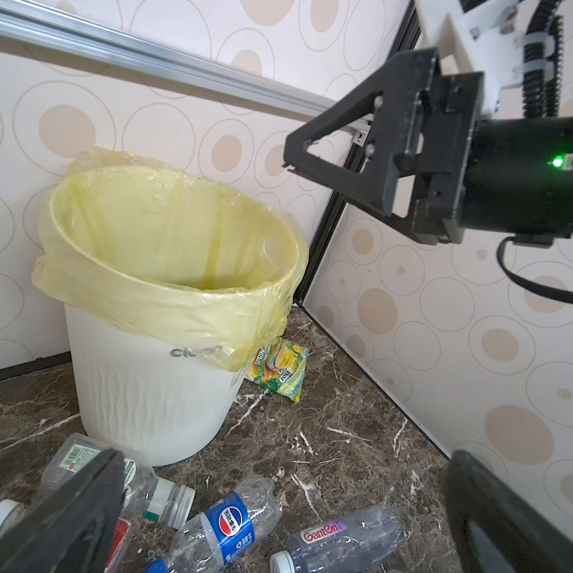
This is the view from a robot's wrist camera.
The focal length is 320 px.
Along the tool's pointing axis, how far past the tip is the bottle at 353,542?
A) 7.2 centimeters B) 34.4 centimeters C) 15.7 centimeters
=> C) 15.7 centimeters
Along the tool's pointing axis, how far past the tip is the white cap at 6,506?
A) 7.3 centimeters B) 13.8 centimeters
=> B) 13.8 centimeters
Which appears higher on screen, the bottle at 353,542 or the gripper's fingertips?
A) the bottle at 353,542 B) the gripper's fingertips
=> B) the gripper's fingertips
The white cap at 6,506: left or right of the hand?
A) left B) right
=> A) left
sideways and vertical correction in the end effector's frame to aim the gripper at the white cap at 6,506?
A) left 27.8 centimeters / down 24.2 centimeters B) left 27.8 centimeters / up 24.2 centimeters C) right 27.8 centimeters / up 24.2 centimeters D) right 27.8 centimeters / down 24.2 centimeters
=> A) left 27.8 centimeters / down 24.2 centimeters
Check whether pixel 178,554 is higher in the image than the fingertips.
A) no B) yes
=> A) no
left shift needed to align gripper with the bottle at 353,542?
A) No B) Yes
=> A) No
